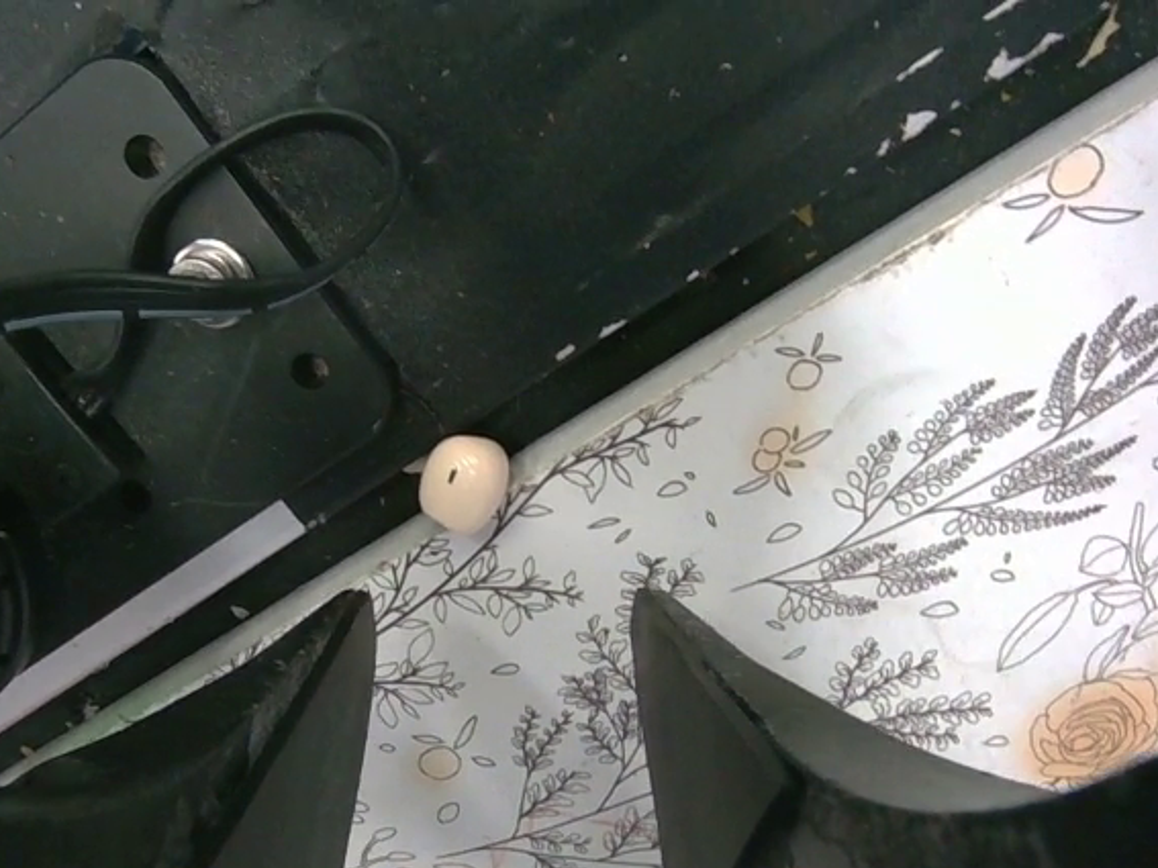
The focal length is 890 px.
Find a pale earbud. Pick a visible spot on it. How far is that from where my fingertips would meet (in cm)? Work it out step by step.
Where the fingertips would meet: at (499, 609), depth ≈ 14.9 cm
Pale earbud: at (462, 489), depth ≈ 16.0 cm
Ahead = object depth - fingertip depth = 16.0 - 14.9 = 1.1 cm
Right of the fingertips ≈ -0.7 cm
Down from the fingertips ≈ -2.0 cm
Distance = √(ahead² + right² + down²) = √(1.1² + (-0.7)² + (-2.0)²) = 2.4 cm
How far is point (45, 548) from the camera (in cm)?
15.6
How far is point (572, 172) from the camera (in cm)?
14.2
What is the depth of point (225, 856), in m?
0.075
